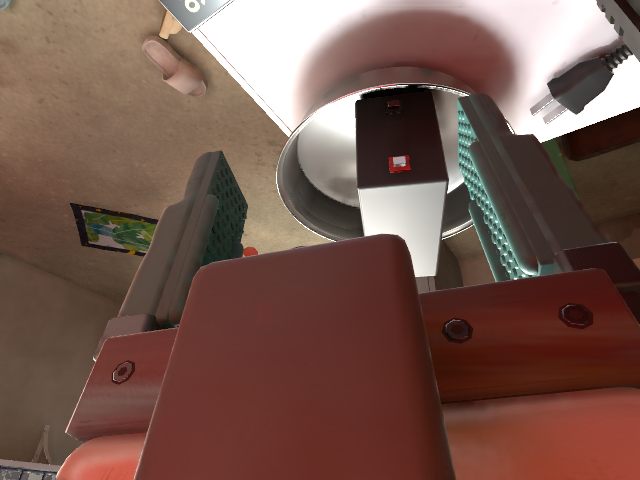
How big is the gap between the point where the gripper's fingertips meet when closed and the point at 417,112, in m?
0.096

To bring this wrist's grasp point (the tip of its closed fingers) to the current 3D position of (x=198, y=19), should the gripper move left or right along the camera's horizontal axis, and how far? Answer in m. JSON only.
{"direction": "left", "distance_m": 0.060}

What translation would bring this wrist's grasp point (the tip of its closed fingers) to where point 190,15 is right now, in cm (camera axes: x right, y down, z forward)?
(-6.3, -6.4, 2.1)

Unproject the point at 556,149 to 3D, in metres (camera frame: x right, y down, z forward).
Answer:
(0.432, -0.165, 0.758)

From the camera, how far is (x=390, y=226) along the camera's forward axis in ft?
0.763

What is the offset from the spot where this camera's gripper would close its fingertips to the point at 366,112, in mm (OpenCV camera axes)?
(18, -42, 81)

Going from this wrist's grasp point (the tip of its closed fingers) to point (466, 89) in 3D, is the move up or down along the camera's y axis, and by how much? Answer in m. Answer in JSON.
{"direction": "up", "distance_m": 0.050}

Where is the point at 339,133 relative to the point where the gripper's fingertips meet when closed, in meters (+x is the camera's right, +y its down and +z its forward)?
(0.005, -0.038, 0.115)

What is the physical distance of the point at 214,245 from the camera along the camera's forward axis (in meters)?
0.132

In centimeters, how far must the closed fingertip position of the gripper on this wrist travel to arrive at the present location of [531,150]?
6.7

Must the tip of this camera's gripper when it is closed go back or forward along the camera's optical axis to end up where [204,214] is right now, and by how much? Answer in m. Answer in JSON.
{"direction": "back", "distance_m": 0.028}

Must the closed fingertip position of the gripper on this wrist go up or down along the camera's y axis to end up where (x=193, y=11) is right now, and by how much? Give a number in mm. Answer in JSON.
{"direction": "up", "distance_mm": 65}

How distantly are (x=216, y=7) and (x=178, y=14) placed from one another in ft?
0.056

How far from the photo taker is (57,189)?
5.666ft

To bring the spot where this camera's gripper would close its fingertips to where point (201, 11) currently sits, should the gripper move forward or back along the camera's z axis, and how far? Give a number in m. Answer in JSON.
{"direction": "forward", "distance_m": 0.019}

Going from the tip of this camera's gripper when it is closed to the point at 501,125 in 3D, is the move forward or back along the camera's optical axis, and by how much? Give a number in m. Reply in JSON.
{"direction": "back", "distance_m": 0.034}

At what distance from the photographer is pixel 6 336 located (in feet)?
6.840

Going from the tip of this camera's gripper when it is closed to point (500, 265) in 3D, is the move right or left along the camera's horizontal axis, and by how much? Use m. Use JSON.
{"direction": "right", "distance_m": 0.041}
